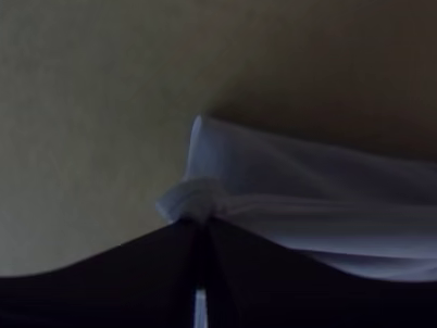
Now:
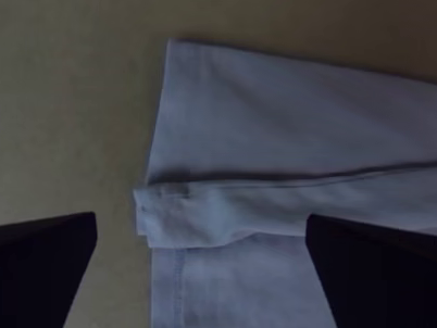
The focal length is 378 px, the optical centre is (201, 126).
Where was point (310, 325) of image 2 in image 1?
out of view
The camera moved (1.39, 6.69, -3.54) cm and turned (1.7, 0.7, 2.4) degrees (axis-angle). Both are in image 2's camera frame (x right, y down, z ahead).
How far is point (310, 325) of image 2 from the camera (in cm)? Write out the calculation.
Same point in image 1: out of view, so can't triangulate
Depth by eye ≈ 19.0 cm
